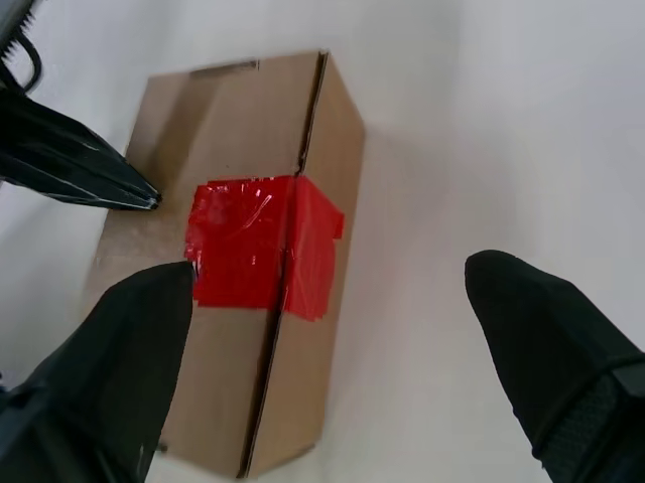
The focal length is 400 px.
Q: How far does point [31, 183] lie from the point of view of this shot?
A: 143 mm
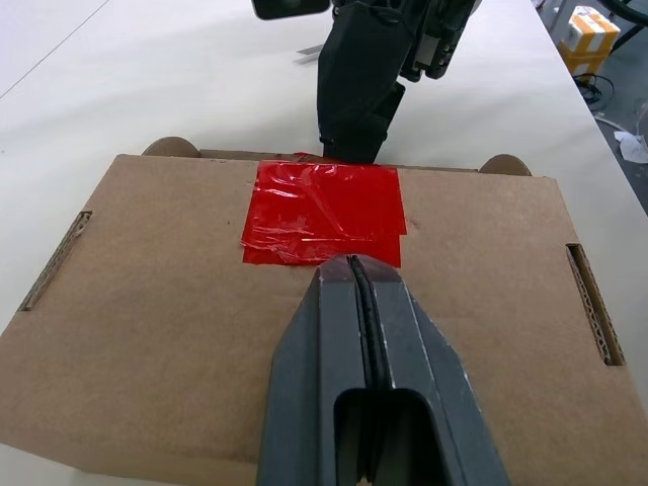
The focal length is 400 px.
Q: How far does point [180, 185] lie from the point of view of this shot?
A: 126 mm
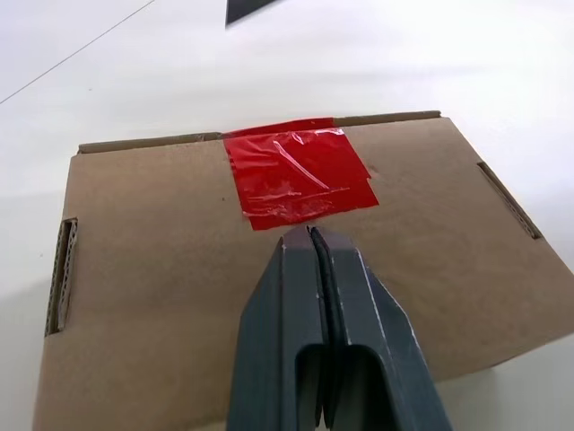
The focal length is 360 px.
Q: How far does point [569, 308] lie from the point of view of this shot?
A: 100 mm
